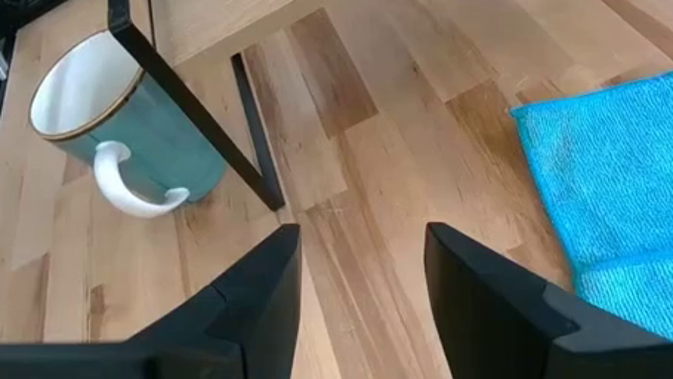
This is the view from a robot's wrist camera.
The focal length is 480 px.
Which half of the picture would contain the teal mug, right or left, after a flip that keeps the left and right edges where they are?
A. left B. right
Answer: A
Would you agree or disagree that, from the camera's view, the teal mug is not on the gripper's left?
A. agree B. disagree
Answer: B
